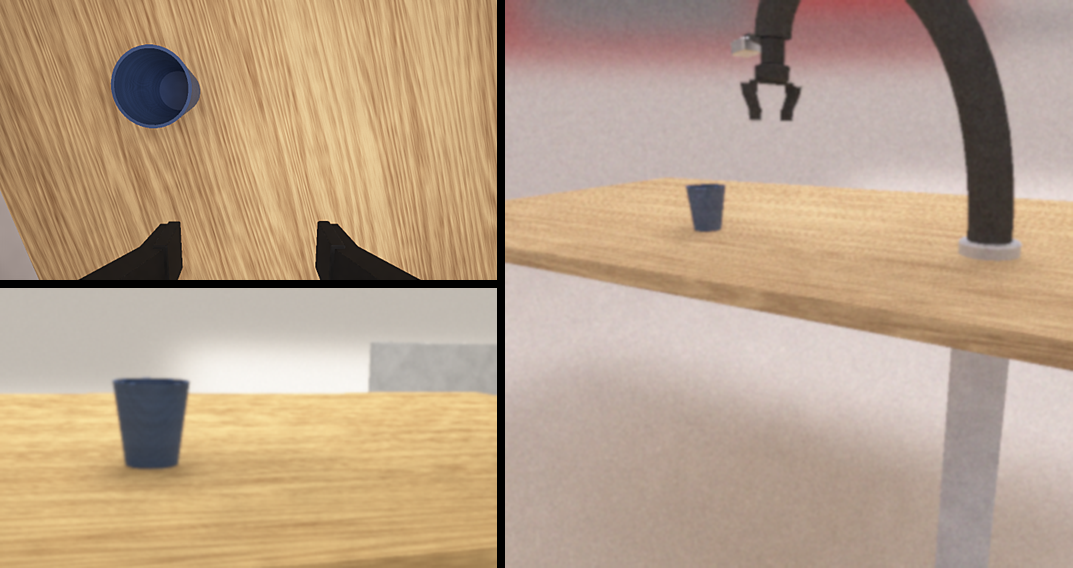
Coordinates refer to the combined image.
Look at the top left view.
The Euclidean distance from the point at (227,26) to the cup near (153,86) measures 0.110 metres.
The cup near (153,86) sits 0.289 metres from the camera.
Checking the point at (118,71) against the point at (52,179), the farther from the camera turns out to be the point at (52,179).
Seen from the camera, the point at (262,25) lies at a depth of 0.292 metres.
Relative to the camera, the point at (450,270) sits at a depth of 0.328 metres.
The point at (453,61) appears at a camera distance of 0.289 metres.
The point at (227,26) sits 0.293 metres from the camera.
